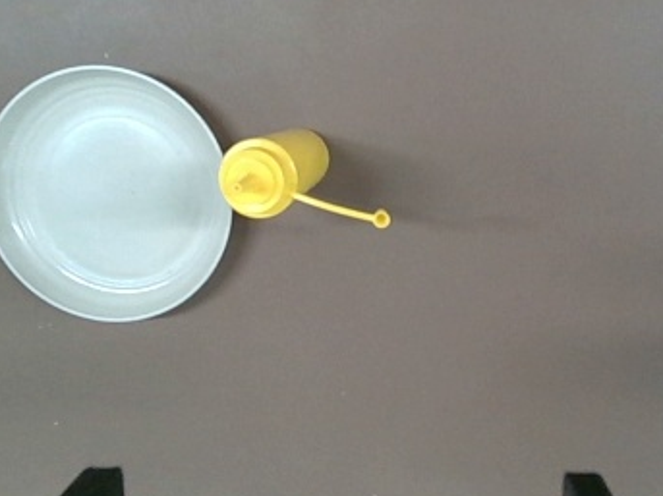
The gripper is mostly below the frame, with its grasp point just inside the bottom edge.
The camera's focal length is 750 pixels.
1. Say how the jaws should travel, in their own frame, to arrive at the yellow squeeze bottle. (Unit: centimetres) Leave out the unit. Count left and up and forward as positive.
6.2, 5.3, 27.7
